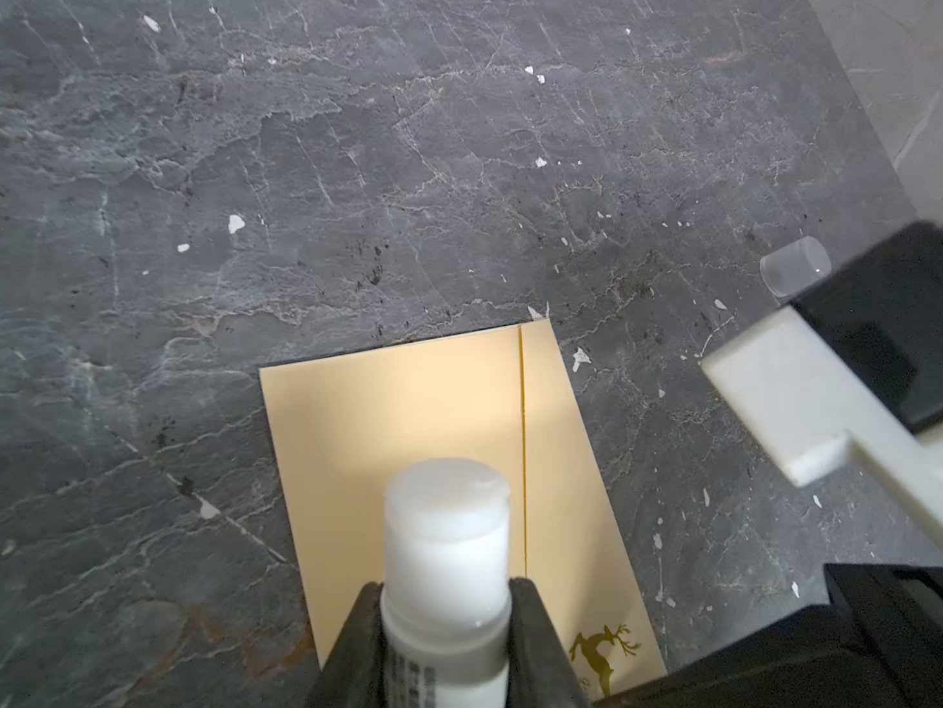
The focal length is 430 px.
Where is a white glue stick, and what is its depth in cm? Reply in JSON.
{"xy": [446, 497], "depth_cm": 7.6}
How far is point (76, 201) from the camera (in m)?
0.116
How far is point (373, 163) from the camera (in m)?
0.161
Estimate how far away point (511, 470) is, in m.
0.149
